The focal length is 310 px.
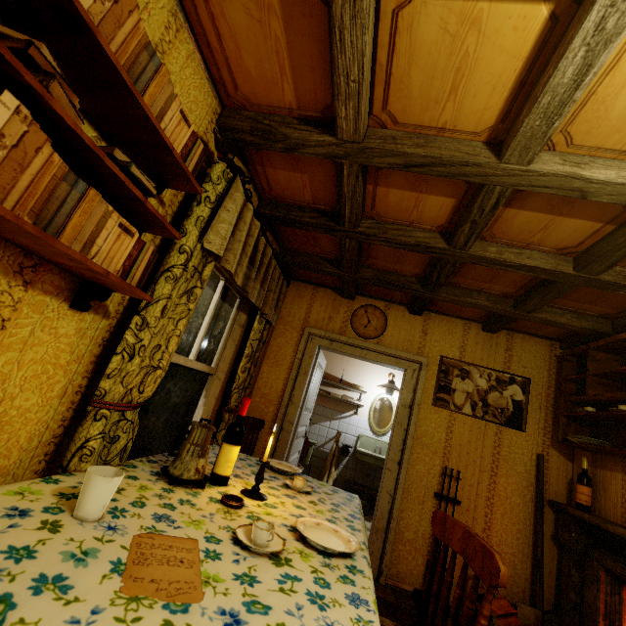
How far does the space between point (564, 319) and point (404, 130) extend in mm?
2491

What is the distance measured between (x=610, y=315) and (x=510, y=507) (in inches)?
82.5

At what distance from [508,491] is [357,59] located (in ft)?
12.9

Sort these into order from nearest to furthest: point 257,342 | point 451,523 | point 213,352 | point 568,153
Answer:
point 451,523 → point 568,153 → point 213,352 → point 257,342

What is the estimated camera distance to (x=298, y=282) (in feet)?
13.8

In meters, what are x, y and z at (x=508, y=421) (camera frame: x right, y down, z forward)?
(2.13, 1.18, 3.41)

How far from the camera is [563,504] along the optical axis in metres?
2.99

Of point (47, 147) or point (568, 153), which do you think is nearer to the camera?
point (47, 147)

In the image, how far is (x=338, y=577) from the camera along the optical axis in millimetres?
1114

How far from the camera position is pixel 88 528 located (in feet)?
3.11

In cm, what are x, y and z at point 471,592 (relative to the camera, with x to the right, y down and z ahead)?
(60, 106, 119)

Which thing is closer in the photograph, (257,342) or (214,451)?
(214,451)

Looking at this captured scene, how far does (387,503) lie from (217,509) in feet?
8.31

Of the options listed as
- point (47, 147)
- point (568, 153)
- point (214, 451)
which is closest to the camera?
point (47, 147)

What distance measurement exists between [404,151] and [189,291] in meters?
1.40

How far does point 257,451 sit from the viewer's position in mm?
3594

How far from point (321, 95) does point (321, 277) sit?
2.39 metres

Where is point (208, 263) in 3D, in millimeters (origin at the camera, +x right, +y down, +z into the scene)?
(-617, -293, 1854)

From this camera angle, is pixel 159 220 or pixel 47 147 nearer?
pixel 47 147

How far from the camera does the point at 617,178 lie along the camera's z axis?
1.48 m

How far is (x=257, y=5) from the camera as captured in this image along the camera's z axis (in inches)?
53.0

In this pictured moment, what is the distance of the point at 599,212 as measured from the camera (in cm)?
183

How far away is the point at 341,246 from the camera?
112 inches
